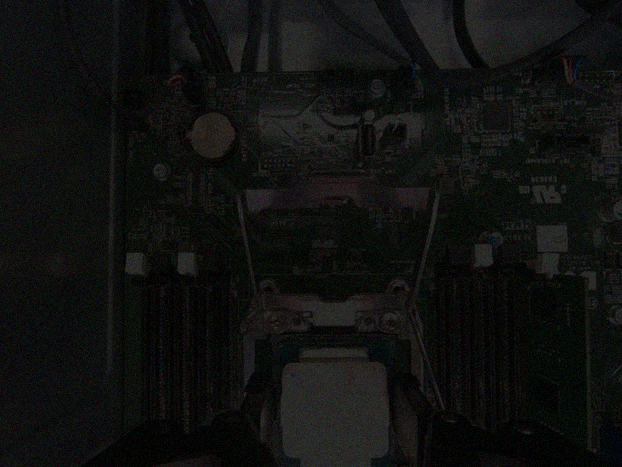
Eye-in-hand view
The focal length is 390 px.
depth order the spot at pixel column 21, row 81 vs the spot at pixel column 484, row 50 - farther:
The spot at pixel column 484, row 50
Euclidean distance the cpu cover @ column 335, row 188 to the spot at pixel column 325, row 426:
96 mm
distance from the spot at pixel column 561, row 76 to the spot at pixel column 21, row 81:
192 mm
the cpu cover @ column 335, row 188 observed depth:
165 mm
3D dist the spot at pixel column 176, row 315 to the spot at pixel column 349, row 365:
74 mm
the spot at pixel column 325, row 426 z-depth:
150 mm
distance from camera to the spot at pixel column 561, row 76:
153 mm
